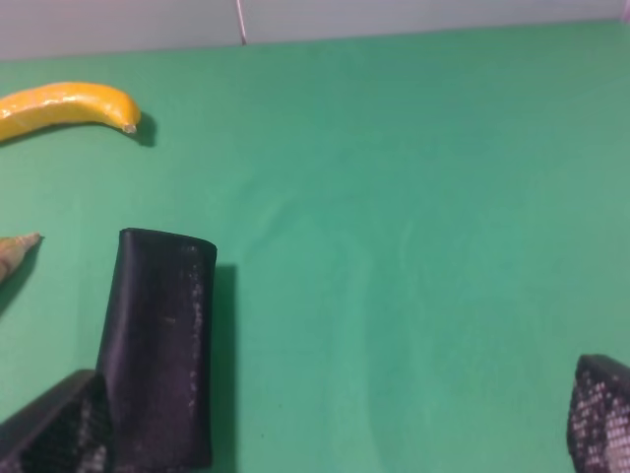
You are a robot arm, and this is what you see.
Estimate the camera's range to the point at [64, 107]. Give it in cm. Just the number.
55.0

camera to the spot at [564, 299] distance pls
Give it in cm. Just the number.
40.9

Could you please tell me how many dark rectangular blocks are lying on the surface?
Just one

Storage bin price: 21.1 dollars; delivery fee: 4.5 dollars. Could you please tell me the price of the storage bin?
21.1 dollars

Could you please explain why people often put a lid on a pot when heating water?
A lid traps heat and steam, so the water boils sooner and less energy is used.

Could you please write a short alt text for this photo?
A dark rectangular block and a curved yellow object rest on a green surface, with gripper fingers at the lower edges.

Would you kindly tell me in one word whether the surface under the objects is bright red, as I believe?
Green

